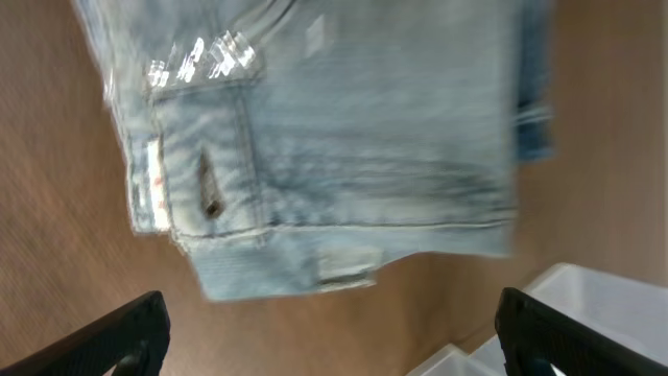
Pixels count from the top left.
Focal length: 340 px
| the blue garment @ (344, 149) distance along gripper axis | 81 mm |
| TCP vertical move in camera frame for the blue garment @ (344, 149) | up |
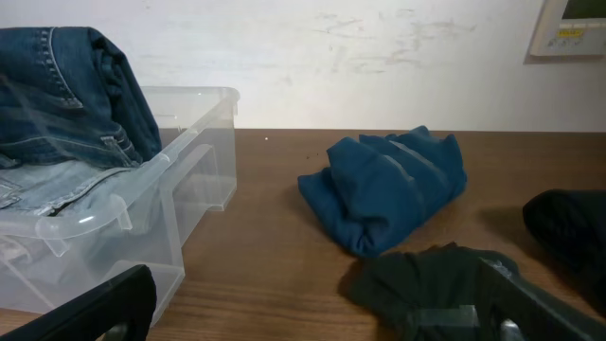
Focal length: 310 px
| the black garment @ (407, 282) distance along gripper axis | 122 mm |
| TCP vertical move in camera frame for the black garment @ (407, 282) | down |
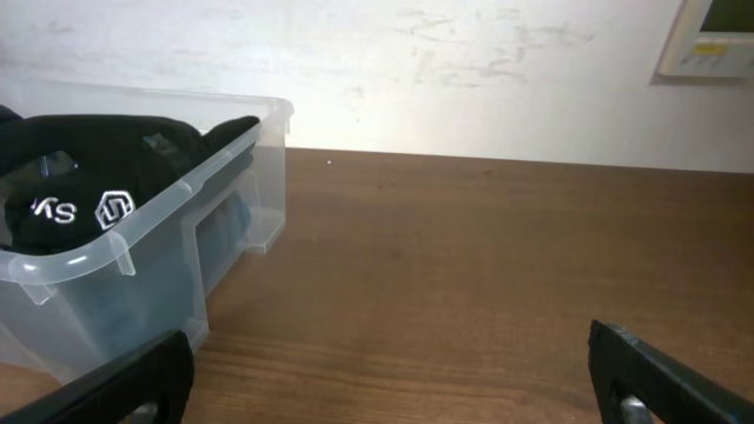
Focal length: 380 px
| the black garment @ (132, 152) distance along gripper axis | 157 mm |
